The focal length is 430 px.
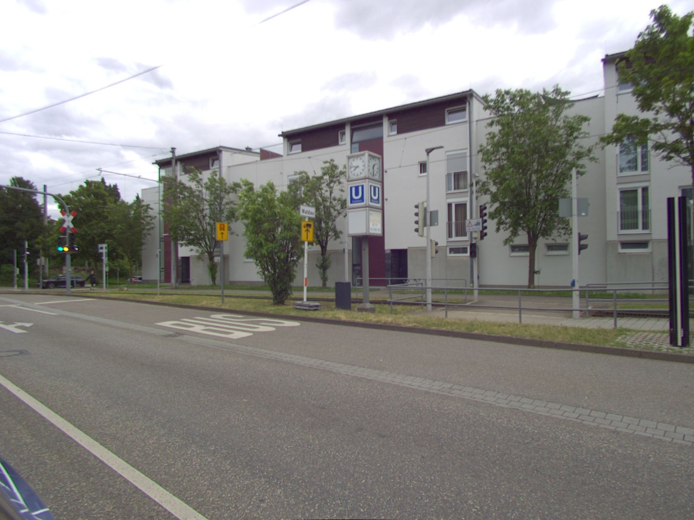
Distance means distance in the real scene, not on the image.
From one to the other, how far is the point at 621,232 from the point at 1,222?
198 feet

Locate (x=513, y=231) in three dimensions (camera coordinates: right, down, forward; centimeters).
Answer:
(769, -127, 1997)

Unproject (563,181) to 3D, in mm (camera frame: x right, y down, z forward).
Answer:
(9553, -3346, 19045)

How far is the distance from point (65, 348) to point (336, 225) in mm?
21438

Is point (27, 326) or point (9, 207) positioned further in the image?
point (9, 207)

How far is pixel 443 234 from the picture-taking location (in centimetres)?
2516

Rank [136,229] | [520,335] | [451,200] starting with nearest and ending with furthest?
[520,335] < [451,200] < [136,229]

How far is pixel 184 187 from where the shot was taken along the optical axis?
32768mm

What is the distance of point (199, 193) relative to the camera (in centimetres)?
3343

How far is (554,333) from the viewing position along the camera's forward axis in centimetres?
801

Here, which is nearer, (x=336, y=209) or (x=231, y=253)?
(x=336, y=209)

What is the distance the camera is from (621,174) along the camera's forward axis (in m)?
20.5

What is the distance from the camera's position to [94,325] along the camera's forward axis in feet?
39.9

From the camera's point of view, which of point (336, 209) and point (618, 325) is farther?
point (336, 209)

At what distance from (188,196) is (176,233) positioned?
252 inches

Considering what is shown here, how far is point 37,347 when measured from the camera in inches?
340

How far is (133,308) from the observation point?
1683 centimetres

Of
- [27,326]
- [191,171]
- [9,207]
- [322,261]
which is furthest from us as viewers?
[9,207]

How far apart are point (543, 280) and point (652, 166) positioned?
7053mm

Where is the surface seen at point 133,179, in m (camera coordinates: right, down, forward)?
(-15.08, -5.56, 30.61)

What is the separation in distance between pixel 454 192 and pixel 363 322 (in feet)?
53.4

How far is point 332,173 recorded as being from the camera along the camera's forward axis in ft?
88.1

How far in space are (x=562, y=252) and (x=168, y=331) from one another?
19539 millimetres
